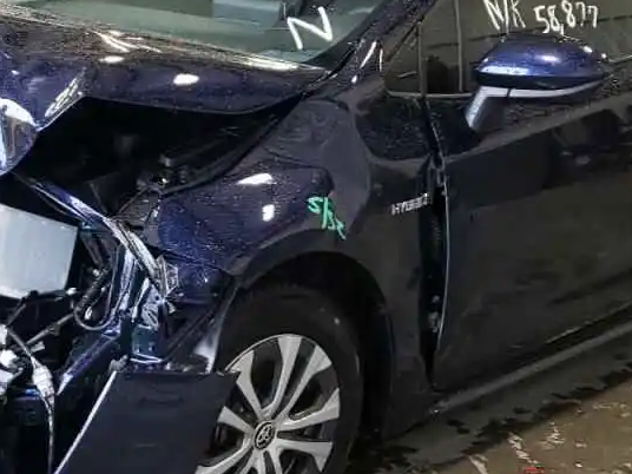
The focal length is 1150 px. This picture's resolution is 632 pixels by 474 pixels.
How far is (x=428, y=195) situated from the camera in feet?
8.68

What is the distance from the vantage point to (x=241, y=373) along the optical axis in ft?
7.61

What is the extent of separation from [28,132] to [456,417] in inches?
76.7

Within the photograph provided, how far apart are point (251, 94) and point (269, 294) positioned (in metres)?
0.40

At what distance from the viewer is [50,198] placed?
6.96 feet

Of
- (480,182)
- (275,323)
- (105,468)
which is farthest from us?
(480,182)

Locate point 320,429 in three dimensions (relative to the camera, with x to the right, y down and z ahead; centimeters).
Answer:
(1, 43, 258)

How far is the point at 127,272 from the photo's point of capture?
2.11m

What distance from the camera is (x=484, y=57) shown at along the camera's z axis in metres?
2.79

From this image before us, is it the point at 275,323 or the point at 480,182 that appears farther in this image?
the point at 480,182

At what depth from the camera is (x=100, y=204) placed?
2127 millimetres

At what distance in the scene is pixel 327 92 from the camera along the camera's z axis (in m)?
2.47

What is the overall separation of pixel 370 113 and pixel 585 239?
92 cm

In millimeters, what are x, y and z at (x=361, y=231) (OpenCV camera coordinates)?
(94, -12, 2470)

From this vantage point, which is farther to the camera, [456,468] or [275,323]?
[456,468]

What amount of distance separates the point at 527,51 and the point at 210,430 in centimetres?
118

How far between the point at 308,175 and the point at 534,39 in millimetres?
712

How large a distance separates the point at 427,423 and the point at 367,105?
122 centimetres

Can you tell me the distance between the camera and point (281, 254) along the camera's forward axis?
7.47 feet

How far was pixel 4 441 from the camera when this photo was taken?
202 cm

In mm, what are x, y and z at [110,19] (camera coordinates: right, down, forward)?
(-541, -574, 2972)

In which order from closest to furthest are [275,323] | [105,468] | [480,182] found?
[105,468] < [275,323] < [480,182]
